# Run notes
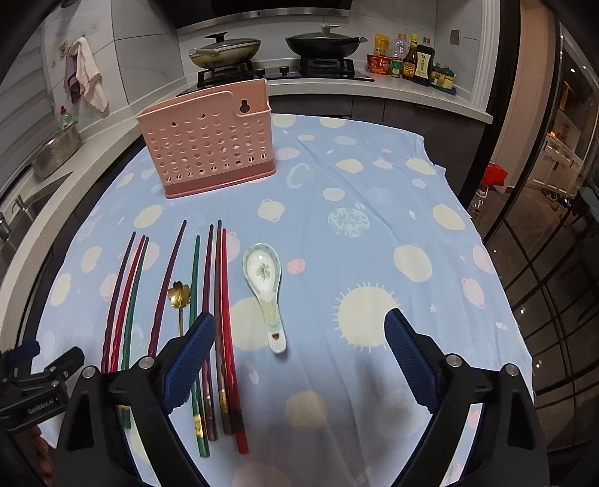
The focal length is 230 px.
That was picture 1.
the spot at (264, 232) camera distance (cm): 26.8
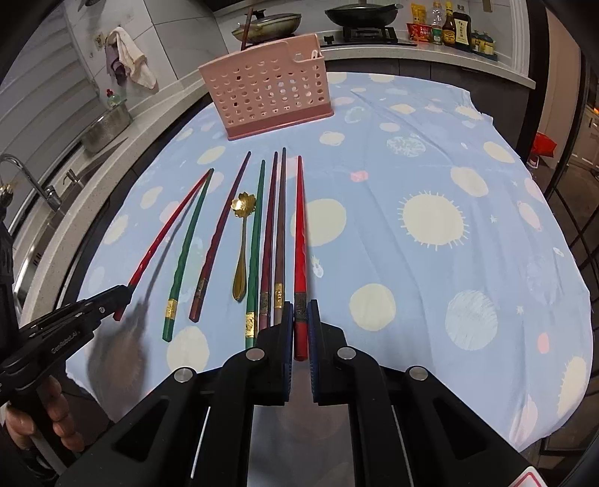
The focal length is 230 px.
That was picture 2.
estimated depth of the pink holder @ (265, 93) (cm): 29.0
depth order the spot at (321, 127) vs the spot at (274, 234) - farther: spot at (321, 127)
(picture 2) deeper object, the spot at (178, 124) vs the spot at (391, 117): spot at (178, 124)
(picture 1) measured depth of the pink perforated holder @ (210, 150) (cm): 28.4
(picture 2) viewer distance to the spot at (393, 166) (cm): 23.2
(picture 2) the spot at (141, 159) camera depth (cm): 43.2
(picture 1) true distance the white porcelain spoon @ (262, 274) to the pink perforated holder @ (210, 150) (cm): 19.3
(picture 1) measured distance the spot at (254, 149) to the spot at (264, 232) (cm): 13.4
